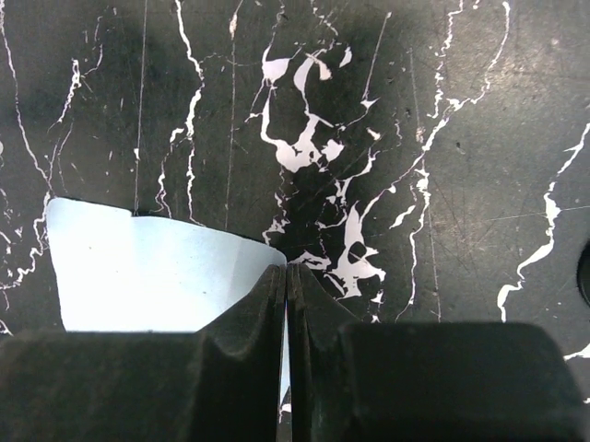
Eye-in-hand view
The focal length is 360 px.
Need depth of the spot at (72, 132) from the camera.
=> 0.149 metres from the camera.
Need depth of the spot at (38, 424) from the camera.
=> 0.030 metres from the camera.
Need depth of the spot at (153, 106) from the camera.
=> 0.138 metres from the camera.
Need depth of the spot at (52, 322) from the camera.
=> 0.198 metres from the camera.
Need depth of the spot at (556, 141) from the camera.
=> 0.115 metres from the camera.
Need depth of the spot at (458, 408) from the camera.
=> 0.030 metres from the camera.
